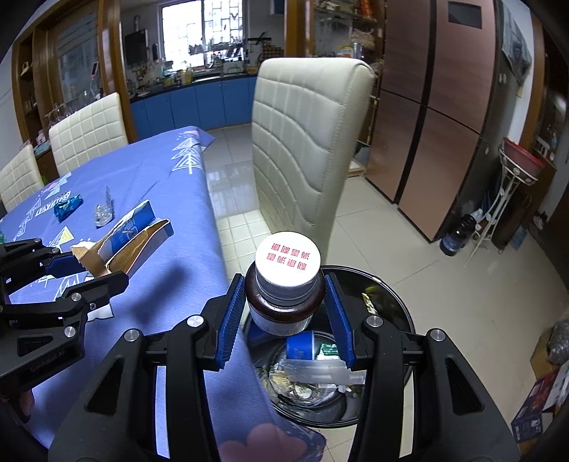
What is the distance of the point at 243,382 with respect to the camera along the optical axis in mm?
145

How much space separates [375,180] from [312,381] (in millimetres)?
1620

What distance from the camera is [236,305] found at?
0.317 ft

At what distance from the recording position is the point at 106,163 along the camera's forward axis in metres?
0.457

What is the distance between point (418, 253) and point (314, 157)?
1226 mm

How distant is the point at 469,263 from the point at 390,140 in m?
1.037

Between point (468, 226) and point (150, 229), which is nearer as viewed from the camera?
point (150, 229)

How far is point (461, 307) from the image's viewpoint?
884 millimetres

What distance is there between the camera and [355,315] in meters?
0.081

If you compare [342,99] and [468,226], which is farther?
[468,226]

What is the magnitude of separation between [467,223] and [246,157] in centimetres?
201.9

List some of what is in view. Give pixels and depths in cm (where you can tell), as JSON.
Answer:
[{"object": "carton", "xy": [131, 234], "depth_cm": 14.6}, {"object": "brown bottle", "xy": [284, 269], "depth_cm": 9.2}, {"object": "open black trash bin", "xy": [402, 305], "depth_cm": 25.3}, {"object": "cream quilted chair", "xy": [302, 149], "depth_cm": 32.8}, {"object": "white metal stand", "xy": [498, 213]}, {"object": "dark jug", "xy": [456, 234], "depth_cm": 109.5}]

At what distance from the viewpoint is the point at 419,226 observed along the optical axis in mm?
1297

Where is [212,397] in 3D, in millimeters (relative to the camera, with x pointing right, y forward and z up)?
(-56, 127, -133)

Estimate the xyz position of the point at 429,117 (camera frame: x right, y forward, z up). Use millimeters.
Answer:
(847, 947, 640)

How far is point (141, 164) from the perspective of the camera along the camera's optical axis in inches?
16.37

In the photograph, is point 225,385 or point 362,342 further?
point 225,385

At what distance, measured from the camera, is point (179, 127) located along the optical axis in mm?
2599
